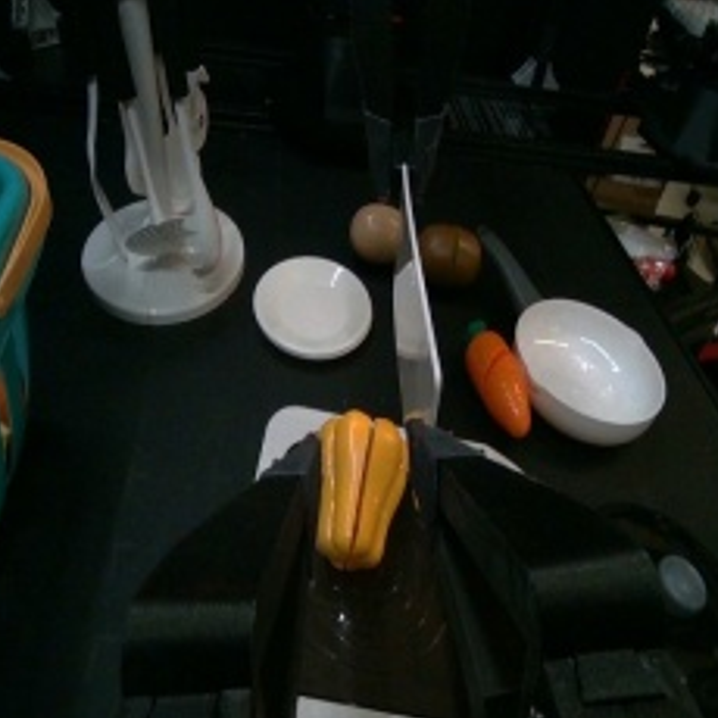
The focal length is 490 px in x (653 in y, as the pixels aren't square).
Guess how far the surface at (710,560) is from the lens. In cm, please.
30.1
Guess how far the surface at (616,357) is from the lens. In cm, please.
38.2
Guess how far the surface at (338,304) is from the lens. In cm, please.
40.6
Guess how far the surface at (516,138) is from the lens. In cm, please.
62.5
Guess how far the surface at (238,126) is from the lens. In cm, please.
57.5
